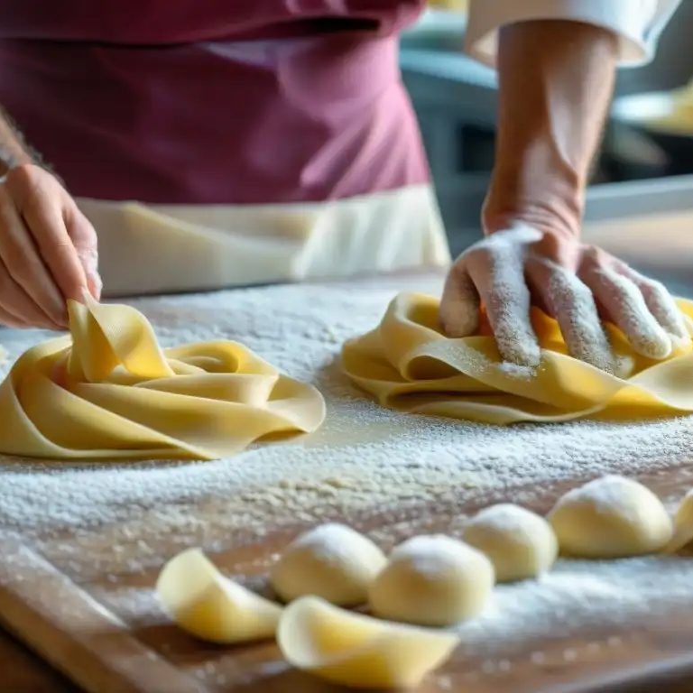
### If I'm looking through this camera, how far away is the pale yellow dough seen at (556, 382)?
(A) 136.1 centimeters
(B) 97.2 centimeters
(B)

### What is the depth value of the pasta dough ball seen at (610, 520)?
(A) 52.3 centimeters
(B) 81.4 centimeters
(B)

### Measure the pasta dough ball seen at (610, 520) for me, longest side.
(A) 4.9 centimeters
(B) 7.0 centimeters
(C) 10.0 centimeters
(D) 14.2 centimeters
(A)

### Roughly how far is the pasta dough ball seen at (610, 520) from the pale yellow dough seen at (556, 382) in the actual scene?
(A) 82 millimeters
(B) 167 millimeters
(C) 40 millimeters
(B)

